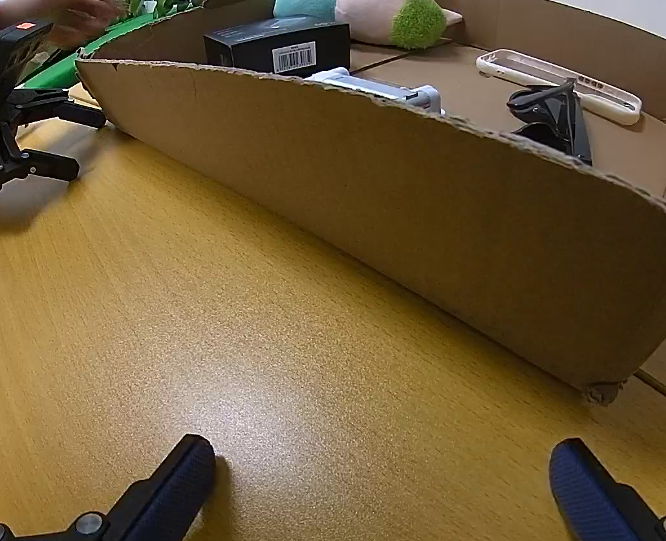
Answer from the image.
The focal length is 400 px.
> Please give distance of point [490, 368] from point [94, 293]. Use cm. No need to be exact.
~17 centimeters
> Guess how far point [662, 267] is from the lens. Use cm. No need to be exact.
~6 centimeters
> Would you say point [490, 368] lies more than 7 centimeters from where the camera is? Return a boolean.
True
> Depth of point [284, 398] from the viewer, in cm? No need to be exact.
~12 centimeters
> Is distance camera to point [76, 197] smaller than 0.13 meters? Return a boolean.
False
